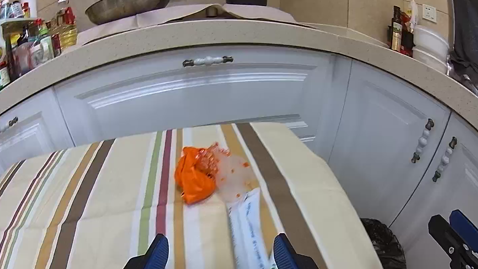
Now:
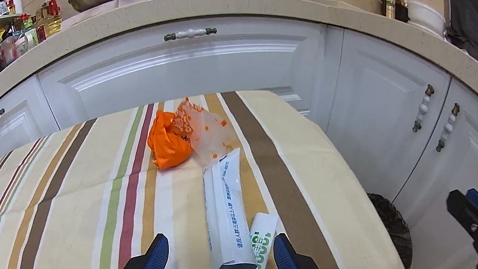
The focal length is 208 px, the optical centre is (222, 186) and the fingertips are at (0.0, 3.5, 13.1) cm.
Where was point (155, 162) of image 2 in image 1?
[183, 197]
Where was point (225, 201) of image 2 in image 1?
[250, 239]
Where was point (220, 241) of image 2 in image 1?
out of view
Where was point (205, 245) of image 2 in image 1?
out of view
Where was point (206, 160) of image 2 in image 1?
[229, 198]
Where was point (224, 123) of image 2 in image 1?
[246, 164]
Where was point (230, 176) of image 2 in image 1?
[252, 215]
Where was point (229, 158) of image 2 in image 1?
[251, 198]
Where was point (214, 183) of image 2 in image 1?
[241, 223]
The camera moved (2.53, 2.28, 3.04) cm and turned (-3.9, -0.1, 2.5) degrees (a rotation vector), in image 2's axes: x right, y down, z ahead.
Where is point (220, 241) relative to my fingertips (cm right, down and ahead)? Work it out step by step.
Same point in image 1: out of view, so can't triangulate
Depth ≈ 12.5 cm
Right of the camera = (x - centre x) · depth / focal length = (220 - 222) · 12.5 / 208 = -0.1 cm
Down from the camera = (y - centre y) · depth / focal length = (241 - 186) · 12.5 / 208 = 3.3 cm
From the fingertips = (right, down, depth) - fingertips = (-0.1, 3.3, 12.5) - (0.0, 3.5, 13.1) = (-0.1, -0.2, -0.6) cm
Between the fingers? yes
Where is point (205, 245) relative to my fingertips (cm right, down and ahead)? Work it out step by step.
Same point in image 1: out of view, so can't triangulate
Depth ≈ 15.8 cm
Right of the camera = (x - centre x) · depth / focal length = (205 - 222) · 15.8 / 208 = -1.3 cm
Down from the camera = (y - centre y) · depth / focal length = (245 - 186) · 15.8 / 208 = 4.5 cm
From the fingertips = (right, down, depth) - fingertips = (-1.3, 4.5, 15.8) - (0.0, 3.5, 13.1) = (-1.3, 1.0, 2.7) cm
Between the fingers? no
